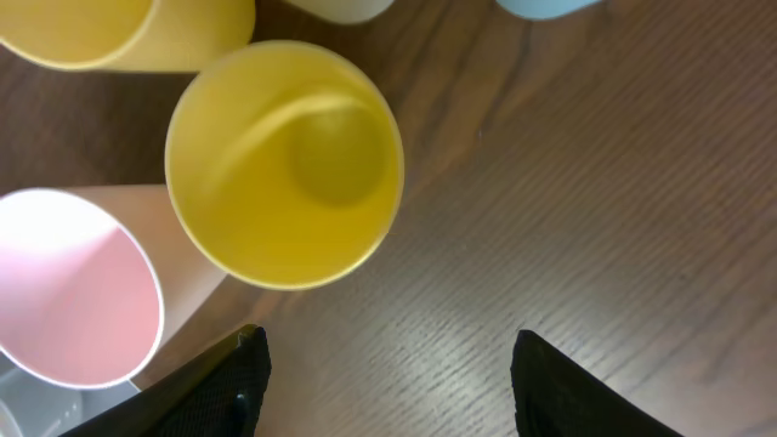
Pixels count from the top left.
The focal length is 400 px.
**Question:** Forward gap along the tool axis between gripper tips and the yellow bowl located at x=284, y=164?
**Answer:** 4.4 inches

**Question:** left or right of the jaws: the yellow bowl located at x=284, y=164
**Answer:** Left

